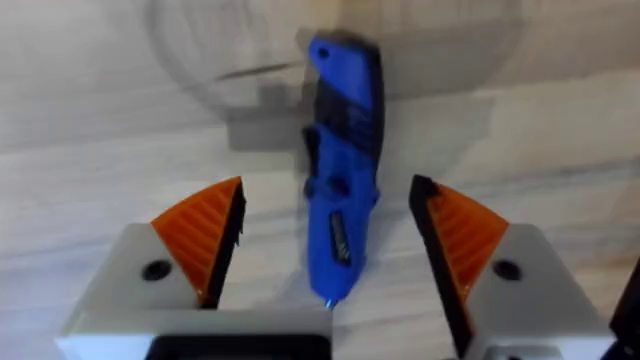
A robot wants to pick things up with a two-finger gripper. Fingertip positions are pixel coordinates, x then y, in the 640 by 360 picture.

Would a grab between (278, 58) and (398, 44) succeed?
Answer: No

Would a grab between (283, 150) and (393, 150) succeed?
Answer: Yes

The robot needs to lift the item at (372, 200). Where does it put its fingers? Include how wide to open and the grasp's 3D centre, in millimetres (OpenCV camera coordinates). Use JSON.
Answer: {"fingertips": [[289, 194], [391, 187]], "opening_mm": 77, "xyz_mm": [12, 13, 276]}

